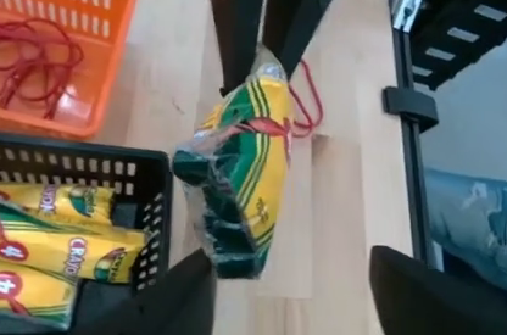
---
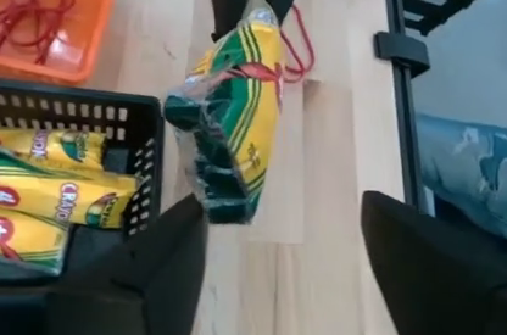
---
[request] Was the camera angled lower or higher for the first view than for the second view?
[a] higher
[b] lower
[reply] [a]
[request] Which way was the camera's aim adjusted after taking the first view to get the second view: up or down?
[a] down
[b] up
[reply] [a]
